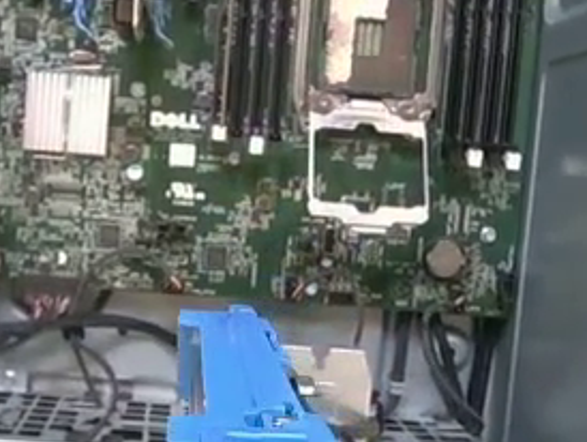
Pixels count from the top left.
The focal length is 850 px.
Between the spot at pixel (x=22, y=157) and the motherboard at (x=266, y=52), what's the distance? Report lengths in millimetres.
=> 145 mm
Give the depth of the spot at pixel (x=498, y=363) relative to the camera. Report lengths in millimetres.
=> 507 mm
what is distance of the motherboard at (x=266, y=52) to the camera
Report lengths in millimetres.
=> 465 mm
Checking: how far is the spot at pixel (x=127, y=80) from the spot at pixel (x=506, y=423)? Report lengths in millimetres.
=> 285 mm
